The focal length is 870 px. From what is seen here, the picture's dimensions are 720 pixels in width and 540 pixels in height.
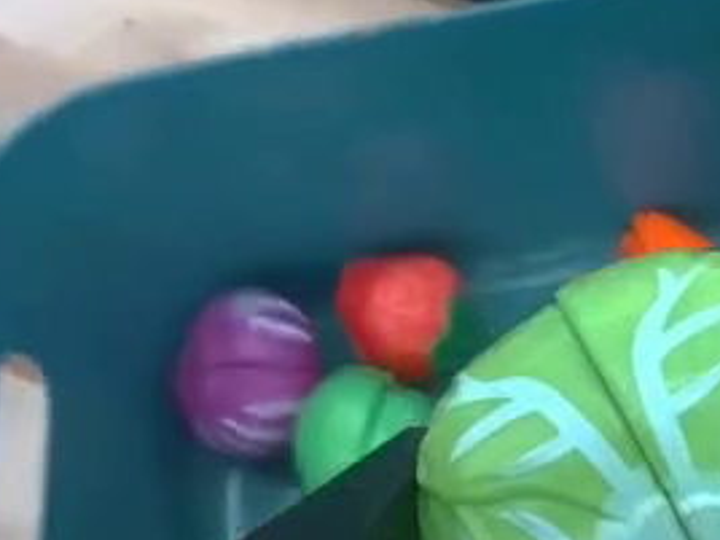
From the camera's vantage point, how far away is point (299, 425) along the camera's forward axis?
0.928 feet

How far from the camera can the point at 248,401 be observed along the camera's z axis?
29.1 cm

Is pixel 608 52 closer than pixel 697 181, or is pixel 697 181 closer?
pixel 608 52

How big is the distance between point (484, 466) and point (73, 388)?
0.211 m

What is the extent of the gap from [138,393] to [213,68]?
10.8cm

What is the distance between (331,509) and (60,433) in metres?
0.198

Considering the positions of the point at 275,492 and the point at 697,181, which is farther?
the point at 275,492

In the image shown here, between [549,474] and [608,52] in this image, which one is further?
[608,52]

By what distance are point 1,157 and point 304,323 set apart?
101 millimetres

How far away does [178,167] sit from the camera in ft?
0.915

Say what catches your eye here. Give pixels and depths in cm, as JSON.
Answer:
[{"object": "teal bin", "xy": [503, 114], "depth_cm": 27.2}, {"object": "green toy cabbage", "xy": [659, 501], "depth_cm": 7.4}]

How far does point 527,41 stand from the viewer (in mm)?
247

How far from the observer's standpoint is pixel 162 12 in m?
0.440

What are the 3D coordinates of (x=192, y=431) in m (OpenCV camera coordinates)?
(-0.056, 0.056, 0.319)

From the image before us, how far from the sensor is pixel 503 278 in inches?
12.85

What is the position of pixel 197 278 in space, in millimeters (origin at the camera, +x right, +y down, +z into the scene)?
(-52, 3, 309)

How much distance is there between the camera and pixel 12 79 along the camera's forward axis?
44.2cm

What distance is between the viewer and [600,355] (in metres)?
0.080
